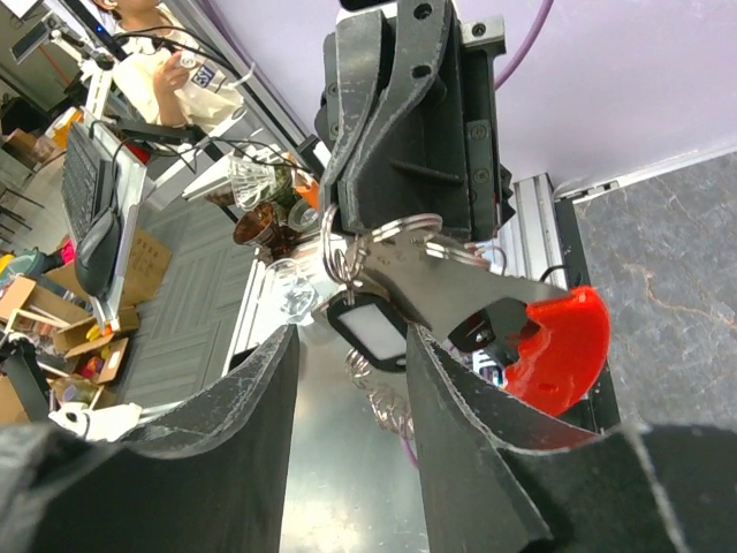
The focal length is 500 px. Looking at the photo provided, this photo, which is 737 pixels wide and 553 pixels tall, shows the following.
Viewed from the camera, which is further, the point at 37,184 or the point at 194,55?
the point at 37,184

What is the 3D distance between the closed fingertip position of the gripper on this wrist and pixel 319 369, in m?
0.637

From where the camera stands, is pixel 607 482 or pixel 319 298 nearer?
pixel 607 482

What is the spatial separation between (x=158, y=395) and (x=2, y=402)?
86.5 centimetres

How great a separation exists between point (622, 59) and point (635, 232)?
210mm

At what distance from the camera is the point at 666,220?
0.612 metres

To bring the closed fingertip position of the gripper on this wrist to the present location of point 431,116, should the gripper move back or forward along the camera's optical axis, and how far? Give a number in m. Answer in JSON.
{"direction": "forward", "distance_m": 0.049}

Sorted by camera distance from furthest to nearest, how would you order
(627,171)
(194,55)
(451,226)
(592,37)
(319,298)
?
(319,298) → (627,171) → (194,55) → (592,37) → (451,226)

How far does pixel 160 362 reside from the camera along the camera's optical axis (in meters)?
2.407

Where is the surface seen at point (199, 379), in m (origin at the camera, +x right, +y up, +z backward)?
(-0.744, -0.455, -2.170)

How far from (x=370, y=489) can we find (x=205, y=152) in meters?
0.503

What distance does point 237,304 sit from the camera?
7.702 feet

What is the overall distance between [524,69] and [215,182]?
0.902 metres

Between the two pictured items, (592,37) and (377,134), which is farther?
(592,37)

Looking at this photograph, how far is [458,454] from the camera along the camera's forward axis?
0.073 meters

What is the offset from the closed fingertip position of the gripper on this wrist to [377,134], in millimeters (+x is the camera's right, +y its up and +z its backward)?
(8, 63, -9)

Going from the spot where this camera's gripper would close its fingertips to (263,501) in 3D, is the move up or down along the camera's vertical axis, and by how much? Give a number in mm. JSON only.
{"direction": "down", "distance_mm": 23}

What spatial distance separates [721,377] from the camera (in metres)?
0.488

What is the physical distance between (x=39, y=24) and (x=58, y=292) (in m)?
2.111

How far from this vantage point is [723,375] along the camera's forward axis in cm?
48.8

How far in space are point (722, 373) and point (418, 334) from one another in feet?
1.620

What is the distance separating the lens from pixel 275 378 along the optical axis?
0.103 meters

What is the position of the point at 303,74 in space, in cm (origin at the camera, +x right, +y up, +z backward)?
(-8.6, 26.6, -65.0)

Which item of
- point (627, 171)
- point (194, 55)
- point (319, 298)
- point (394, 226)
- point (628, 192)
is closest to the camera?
point (394, 226)

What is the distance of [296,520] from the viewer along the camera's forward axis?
25.14 inches

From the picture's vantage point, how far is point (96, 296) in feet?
1.826

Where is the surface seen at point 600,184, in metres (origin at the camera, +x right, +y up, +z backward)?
(0.329, 0.130, -0.707)
